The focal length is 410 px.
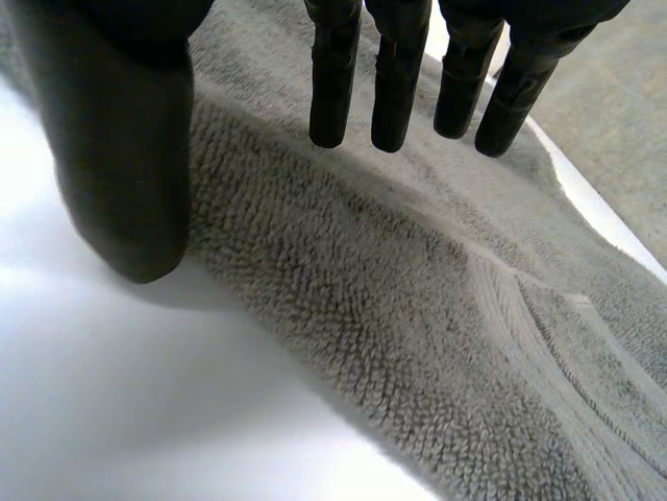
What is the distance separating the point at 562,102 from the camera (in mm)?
697

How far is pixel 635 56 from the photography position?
61.6cm

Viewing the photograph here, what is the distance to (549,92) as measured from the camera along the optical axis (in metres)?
0.723

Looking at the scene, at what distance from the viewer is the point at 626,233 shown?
1.789ft

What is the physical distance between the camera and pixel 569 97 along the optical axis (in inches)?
27.12

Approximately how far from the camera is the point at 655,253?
0.542 metres

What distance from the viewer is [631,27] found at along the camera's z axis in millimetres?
629

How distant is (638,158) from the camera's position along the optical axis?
58.3 cm
